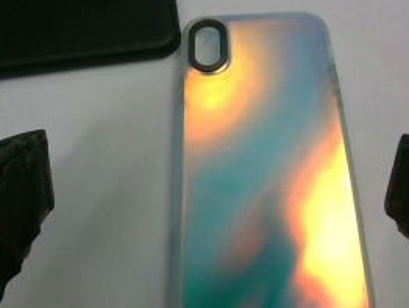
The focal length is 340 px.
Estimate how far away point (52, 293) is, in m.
0.14
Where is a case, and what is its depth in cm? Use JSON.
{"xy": [270, 179], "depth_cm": 14.7}
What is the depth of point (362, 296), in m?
0.13
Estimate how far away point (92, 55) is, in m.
0.17
